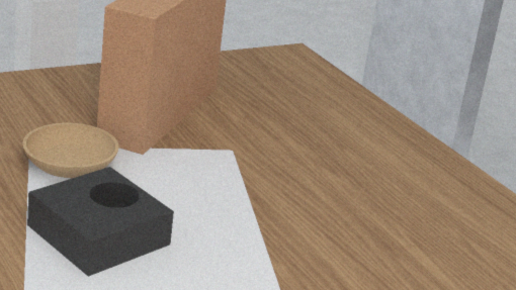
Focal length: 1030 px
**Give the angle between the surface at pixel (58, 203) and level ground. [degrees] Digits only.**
0

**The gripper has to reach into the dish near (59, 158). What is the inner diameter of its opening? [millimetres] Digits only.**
88

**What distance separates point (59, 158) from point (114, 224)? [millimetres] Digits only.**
183

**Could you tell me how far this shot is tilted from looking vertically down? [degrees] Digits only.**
63

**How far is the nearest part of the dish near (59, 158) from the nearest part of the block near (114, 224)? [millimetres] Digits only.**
31

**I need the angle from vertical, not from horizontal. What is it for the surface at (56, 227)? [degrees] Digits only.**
0

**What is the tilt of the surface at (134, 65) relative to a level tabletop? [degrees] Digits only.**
90

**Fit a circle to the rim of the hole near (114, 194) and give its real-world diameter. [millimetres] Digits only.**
44

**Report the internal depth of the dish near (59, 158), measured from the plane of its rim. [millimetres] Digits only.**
17

